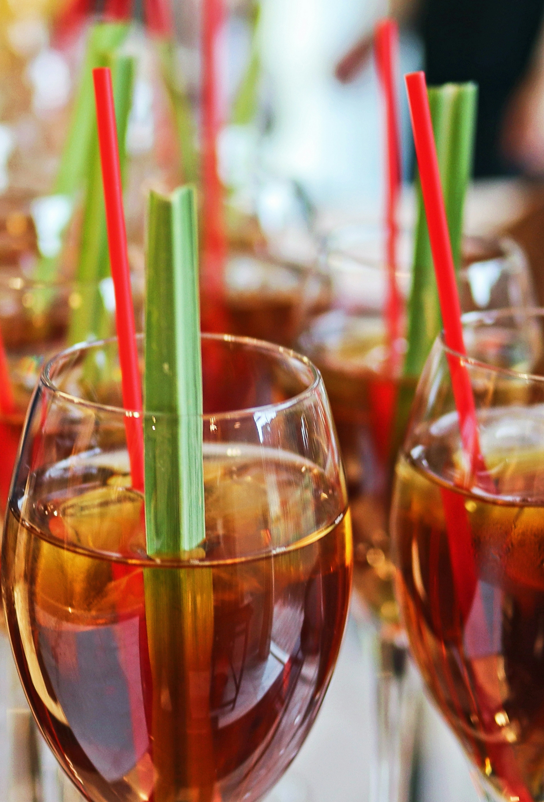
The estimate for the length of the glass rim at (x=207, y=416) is 0.067 meters.
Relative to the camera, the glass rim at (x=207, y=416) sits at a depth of 0.343 meters.
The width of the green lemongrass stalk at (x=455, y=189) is 0.013 meters.
